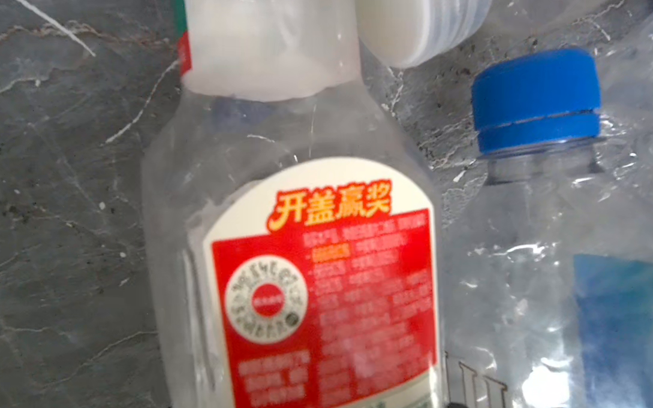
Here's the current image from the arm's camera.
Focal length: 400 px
Pixel 250,363 appears at a camera distance of 6.6 cm.
Pixel 35,220 is at a depth of 11.3 cm.
Looking through the camera, the red-label bottle at pixel 322,299 is about 6.7 cm away.
The camera depth at pixel 2,396 is 11.2 cm.
The segment joining pixel 24,33 and the red-label bottle at pixel 322,299 has a length of 11.2 cm.
The camera sees pixel 377,191 at a depth of 7.1 cm.
The real-world distance between pixel 122,37 and pixel 250,363 is approximately 9.9 cm.
